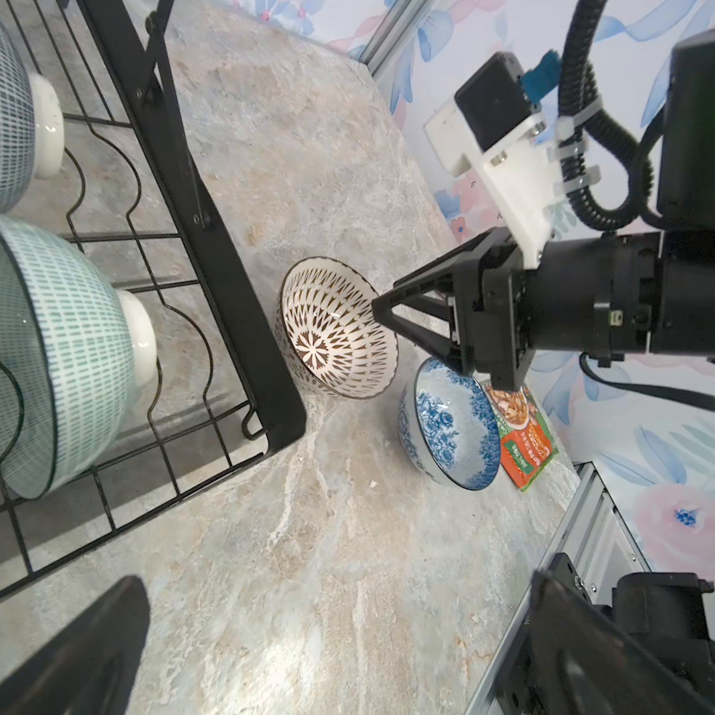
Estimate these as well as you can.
left shift needed to align gripper with the dish rack at (193, 443)? Format: JSON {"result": true}
What is the depth gap between the gripper fingertips and the blue floral bowl at (447, 425), along the approach direction only (cm)? A rough figure will do. Format: JSON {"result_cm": 28}
Could you work out how far sideways the hand needs to shift to line up with the blue floral bowl at (447, 425) (cm)? A rough figure will do. Format: JSON Count right as positive. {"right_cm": 11}
Question for the scene: gripper goes 20 cm ahead in its facing direction — is the dish rack at (193, 443) still beyond it? Format: JSON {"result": false}
